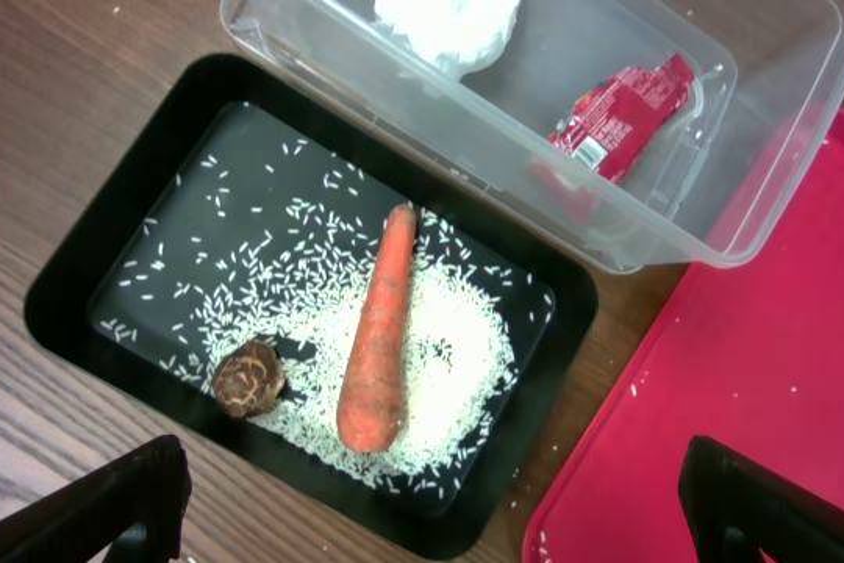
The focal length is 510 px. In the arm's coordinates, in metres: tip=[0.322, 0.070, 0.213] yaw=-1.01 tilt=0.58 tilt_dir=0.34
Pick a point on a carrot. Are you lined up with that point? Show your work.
Carrot: at (369, 407)
Going straight down, the gripper lands at: (387, 381)
Gap right in the image ≈ -0.010 m
Gap up in the image ≈ -0.014 m
Image right, in the arm's axes = (cos(yaw), sin(yaw)) = (cos(-1.01), sin(-1.01)) = (0.532, -0.847)
Image up, in the arm's axes = (-sin(yaw), cos(yaw)) = (0.847, 0.532)
Move = gap right × image right + gap up × image up = -0.010 × (0.532, -0.847) + (-0.014) × (0.847, 0.532) = (-0.017, 0.001) m
Goal = tip + move = (0.322, 0.070) + (-0.017, 0.001) = (0.305, 0.071) m
Distance to move = √((-0.017)² + 0.001²) = 0.017 m
Lined up (within 0.02 m)? 0.017 < 0.02, so yes
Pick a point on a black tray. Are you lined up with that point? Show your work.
Black tray: at (210, 119)
Going straight down, the gripper lands at: (387, 381)
Gap right in the image ≈ -0.111 m
Gap up in the image ≈ 0.156 m
Image right, in the arm's axes = (cos(yaw), sin(yaw)) = (cos(-1.01), sin(-1.01)) = (0.532, -0.847)
Image up, in the arm's axes = (-sin(yaw), cos(yaw)) = (0.847, 0.532)
Move = gap right × image right + gap up × image up = -0.111 × (0.532, -0.847) + 0.156 × (0.847, 0.532) = (0.073, 0.177) m
Goal = tip + move = (0.322, 0.070) + (0.073, 0.177) = (0.395, 0.247) m
Distance to move = √(0.073² + 0.177²) = 0.191 m
Lined up (within 0.02 m)? 0.191 ≥ 0.02, so no
